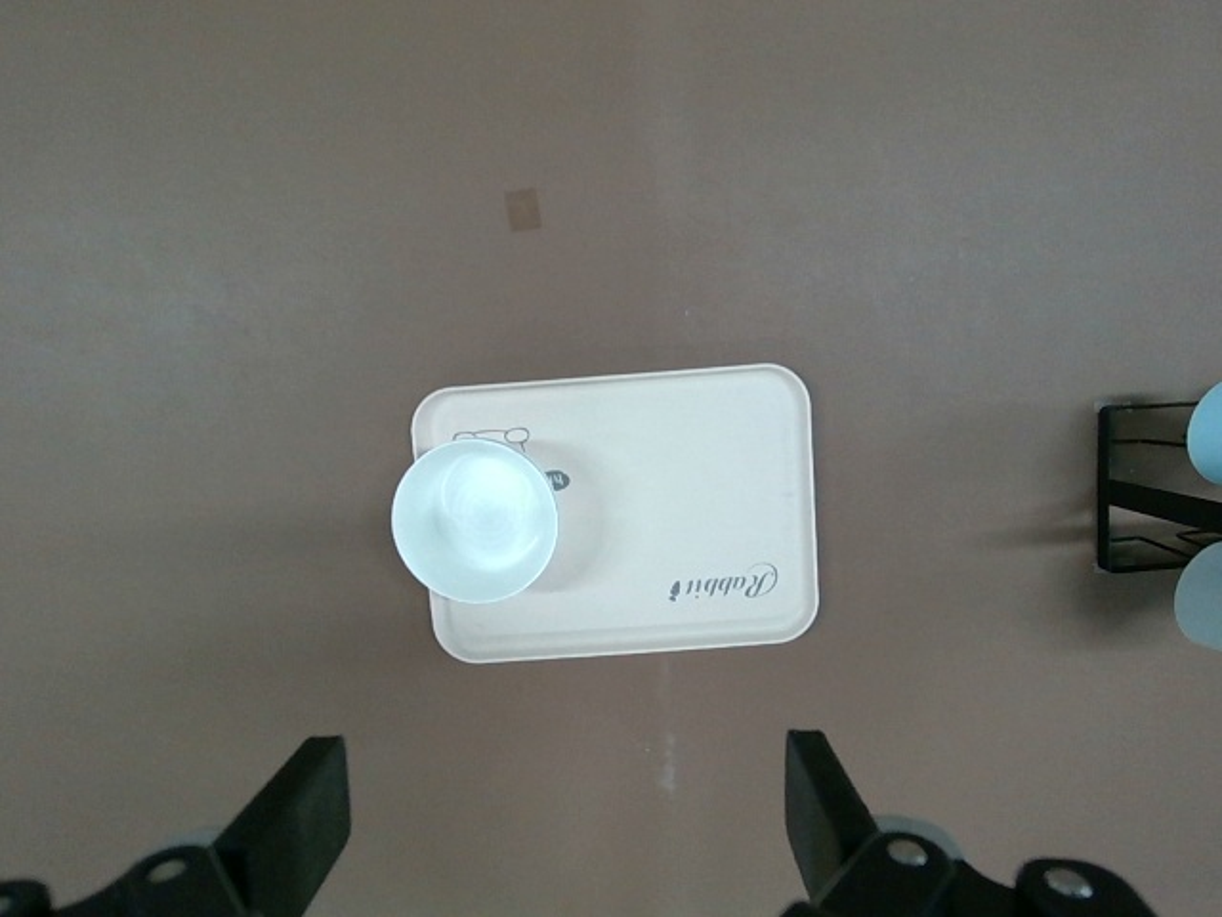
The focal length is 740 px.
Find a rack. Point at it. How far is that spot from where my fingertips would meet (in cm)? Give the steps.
Where the fingertips would meet: at (570, 746), depth ≈ 16.4 cm
Rack: at (1137, 518), depth ≈ 57.3 cm
Forward = object depth − fingertip depth = 57.3 − 16.4 = 40.9 cm
Right of the fingertips ≈ 41.6 cm
Down from the fingertips ≈ -2.2 cm
Total distance = √(forward² + right² + down²) = √(40.9² + 41.6² + (-2.2)²) = 58.4 cm
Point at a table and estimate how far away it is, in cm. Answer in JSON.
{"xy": [568, 803], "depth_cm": 61.8}
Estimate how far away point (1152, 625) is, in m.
0.589
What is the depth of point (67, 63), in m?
0.547
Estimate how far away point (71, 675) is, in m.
0.612
